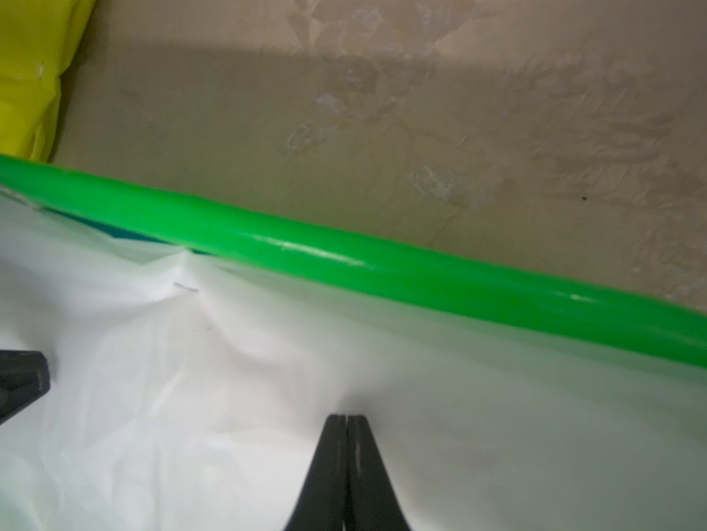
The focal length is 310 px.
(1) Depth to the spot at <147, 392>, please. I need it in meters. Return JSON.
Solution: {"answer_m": 0.117}
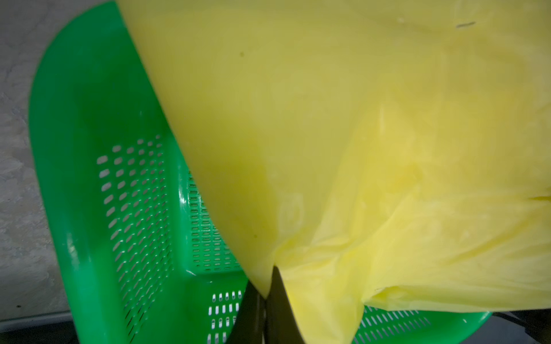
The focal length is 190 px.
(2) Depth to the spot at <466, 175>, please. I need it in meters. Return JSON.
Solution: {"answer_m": 0.117}
